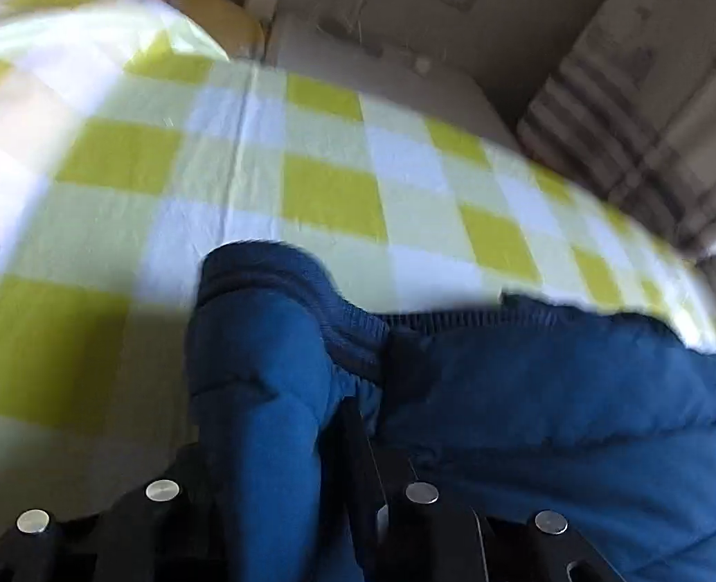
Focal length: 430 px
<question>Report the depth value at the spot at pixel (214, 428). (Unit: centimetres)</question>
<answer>8.6 centimeters</answer>
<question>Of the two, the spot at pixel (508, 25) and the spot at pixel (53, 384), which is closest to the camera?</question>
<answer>The spot at pixel (53, 384)</answer>
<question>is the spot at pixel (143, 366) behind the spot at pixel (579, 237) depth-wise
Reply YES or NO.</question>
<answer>NO</answer>
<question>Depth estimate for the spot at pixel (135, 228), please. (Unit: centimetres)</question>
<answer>16.1 centimeters</answer>
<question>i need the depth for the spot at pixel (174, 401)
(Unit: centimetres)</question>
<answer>12.9 centimeters</answer>
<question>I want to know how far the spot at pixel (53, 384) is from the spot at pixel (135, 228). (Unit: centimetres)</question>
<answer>7.7 centimeters</answer>
